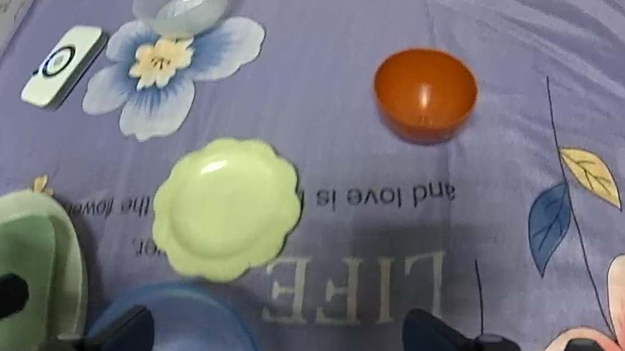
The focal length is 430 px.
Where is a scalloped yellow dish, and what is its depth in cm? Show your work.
Location: (227, 206)
Endpoints: (156, 244), (296, 173)
Apparent span = sqrt((296 - 156)**2 + (244 - 173)**2) = 157 px
True span ~ 10.0 cm
Depth = focal length * true span / apparent span = 430 * 10.0 / 157 = 27.4 cm
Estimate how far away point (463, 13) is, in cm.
29.8
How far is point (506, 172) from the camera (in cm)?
23.8
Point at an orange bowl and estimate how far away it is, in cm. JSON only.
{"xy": [425, 90], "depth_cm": 26.1}
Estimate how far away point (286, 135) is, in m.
0.287
